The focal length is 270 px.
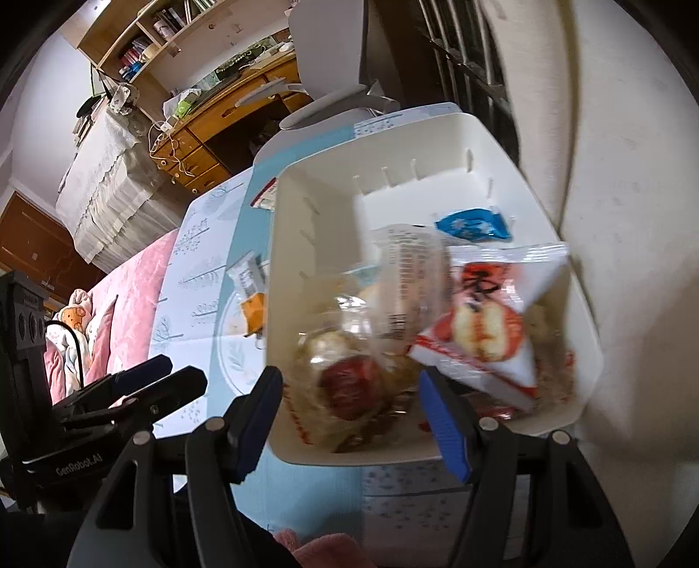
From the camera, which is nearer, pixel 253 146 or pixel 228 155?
pixel 228 155

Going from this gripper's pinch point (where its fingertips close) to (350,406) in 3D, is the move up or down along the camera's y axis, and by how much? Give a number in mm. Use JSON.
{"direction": "down", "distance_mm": 35}

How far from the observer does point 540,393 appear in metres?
0.159

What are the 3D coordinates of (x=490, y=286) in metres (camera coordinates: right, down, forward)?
(0.080, -0.008, 0.138)

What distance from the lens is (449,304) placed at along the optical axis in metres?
0.191

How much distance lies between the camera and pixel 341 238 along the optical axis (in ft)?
1.077

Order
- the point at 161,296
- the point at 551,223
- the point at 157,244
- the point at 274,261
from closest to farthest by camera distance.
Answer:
1. the point at 551,223
2. the point at 274,261
3. the point at 161,296
4. the point at 157,244

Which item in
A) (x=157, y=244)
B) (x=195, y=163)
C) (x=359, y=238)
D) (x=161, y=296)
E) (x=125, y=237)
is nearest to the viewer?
(x=359, y=238)

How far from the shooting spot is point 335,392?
0.569ft

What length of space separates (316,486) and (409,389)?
153 mm

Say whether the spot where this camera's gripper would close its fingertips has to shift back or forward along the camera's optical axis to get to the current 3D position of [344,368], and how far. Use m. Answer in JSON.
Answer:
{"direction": "forward", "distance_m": 0.045}

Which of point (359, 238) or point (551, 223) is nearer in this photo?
point (551, 223)

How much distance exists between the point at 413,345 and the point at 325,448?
11.0 centimetres

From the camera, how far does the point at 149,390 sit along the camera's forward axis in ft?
0.349

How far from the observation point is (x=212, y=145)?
3.676ft

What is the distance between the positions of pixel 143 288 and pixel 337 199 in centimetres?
86.6

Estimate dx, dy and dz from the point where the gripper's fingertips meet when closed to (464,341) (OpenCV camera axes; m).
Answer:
(0.062, -0.014, 0.009)

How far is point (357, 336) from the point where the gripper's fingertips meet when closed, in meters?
0.088

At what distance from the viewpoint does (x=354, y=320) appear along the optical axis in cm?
23.1

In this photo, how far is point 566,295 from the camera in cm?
14.9

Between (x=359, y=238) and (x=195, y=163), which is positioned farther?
(x=195, y=163)

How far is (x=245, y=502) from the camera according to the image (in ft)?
0.807

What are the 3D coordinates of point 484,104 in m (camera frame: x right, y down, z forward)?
(0.238, -0.350, 0.336)

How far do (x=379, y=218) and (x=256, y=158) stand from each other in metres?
0.846

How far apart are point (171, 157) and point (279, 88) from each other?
75.0cm

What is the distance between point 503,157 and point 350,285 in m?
0.197

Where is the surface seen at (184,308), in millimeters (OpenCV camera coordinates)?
(-301, 14, 417)
